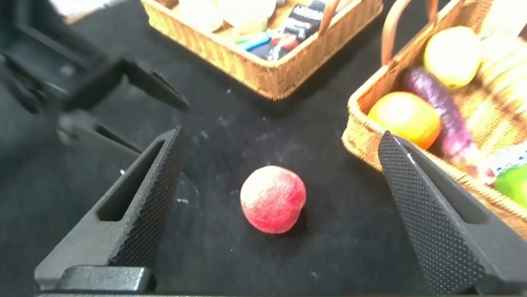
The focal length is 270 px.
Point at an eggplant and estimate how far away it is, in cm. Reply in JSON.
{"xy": [459, 151], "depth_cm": 27.6}
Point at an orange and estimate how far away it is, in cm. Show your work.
Pixel: (401, 112)
Endpoints: (379, 100), (439, 132)
Size in the image = √((439 − 379)² + (132 − 100)²) = 68 px
True size ≈ 6.9 cm
Distance = focal length × true size / size in the image = 270 × 6.9 / 68 = 27.4 cm
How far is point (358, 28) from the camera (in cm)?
46.2
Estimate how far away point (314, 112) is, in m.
0.385
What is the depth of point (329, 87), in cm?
40.8
